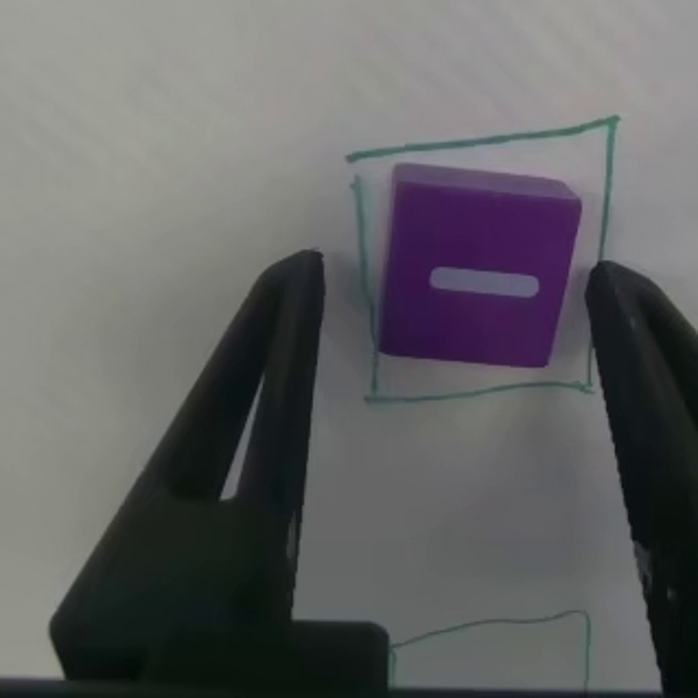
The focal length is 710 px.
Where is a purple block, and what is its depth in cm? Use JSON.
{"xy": [480, 219], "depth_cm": 11.2}
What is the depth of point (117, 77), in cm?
11.5
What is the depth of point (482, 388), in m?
0.141
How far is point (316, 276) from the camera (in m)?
0.125
